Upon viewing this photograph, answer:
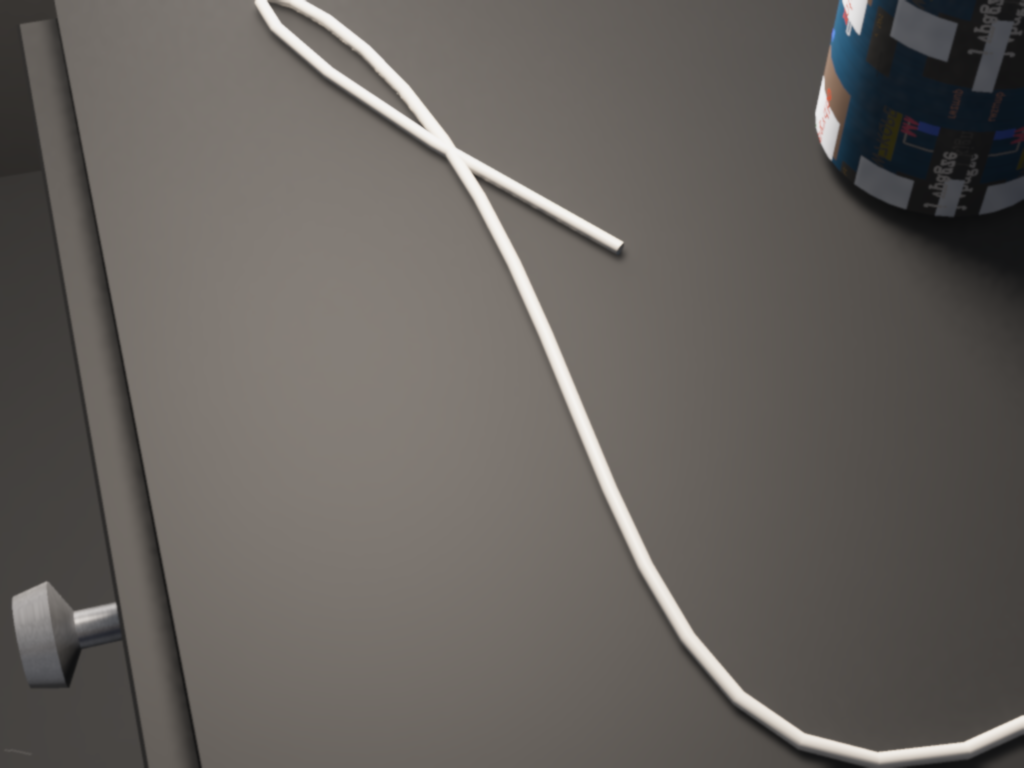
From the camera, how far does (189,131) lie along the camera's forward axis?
477 mm

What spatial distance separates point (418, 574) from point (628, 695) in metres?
0.052

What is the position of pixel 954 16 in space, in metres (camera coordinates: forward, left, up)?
(0.409, -0.098, 0.081)

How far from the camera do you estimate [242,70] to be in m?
0.492

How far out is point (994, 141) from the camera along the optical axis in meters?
0.437

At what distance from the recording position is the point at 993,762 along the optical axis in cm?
37.3

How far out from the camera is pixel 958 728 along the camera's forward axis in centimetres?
37.8

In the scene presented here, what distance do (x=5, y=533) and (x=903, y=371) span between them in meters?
0.762

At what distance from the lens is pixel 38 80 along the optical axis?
50.9 centimetres

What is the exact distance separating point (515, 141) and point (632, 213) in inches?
1.51

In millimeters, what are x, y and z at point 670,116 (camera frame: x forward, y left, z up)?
(485, -41, 70)

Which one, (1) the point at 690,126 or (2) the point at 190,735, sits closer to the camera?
(2) the point at 190,735

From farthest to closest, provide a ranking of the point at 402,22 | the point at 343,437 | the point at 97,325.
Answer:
the point at 402,22
the point at 97,325
the point at 343,437

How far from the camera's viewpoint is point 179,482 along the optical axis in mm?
411

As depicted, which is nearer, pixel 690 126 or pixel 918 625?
pixel 918 625

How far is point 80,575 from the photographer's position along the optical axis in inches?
42.01

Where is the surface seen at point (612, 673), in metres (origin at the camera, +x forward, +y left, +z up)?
(0.384, -0.021, -0.060)

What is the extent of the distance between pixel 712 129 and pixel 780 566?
0.438ft

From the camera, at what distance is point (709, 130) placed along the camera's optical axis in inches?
18.96

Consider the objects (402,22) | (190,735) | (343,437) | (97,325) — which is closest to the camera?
(190,735)

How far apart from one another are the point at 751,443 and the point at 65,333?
32.62 inches

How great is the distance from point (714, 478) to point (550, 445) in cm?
3.8
